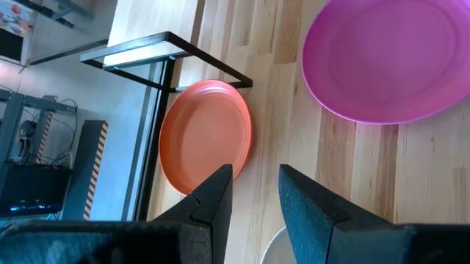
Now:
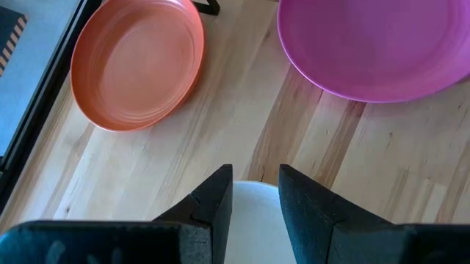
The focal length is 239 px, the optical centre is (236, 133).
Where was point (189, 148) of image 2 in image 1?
[261, 196]
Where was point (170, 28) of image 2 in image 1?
[221, 107]
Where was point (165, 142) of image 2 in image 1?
[241, 196]
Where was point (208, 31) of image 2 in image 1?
[248, 100]
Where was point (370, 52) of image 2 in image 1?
[386, 76]
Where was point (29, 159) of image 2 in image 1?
hidden
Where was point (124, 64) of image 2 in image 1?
[195, 143]
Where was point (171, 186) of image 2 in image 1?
[256, 231]
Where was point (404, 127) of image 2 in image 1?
[443, 130]
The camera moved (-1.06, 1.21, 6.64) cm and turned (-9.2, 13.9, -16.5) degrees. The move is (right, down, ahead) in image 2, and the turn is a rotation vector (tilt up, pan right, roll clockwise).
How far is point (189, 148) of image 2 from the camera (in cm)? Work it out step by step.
Match in image 1: (261, 196)
Lens distortion: small
With the camera's turn undone = (261, 196) rotated by (9.2, -13.9, 16.5) degrees = (190, 153)
Parallax in y = 153 - 148 = 5 px, too small to triangulate
Depth ≈ 28.7 cm
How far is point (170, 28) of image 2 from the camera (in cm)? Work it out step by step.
Match in image 1: (221, 107)
Lens distortion: small
With the camera's turn undone = (221, 107) rotated by (9.2, -13.9, 16.5) degrees = (175, 53)
Parallax in y = 53 - 28 = 25 px
Pixels from centre = 53 - 133 = -80 px
Depth = (focal length * move down - pixels from centre * move ahead) / parallax = (239 * 1.21 - (-80) * 6.64) / 25 = (289.19 - (-531.2)) / 25 = 820.39 / 25 = 32.8 cm
